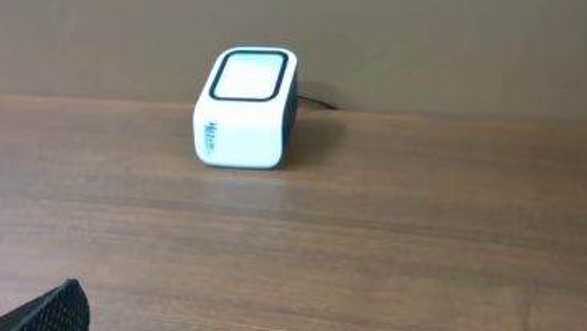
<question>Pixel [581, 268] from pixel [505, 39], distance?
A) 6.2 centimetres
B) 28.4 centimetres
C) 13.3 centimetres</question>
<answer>B</answer>
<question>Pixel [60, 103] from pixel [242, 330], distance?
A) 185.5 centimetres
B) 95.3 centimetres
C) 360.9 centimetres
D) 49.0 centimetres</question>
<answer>D</answer>
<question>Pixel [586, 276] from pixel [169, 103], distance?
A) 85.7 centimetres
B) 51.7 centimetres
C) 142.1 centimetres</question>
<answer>B</answer>
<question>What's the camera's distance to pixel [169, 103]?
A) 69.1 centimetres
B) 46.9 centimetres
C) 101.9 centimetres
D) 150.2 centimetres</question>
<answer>A</answer>
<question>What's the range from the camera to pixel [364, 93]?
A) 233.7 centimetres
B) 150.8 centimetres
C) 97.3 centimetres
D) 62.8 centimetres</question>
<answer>D</answer>
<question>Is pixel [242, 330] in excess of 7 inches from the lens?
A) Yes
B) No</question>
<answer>A</answer>
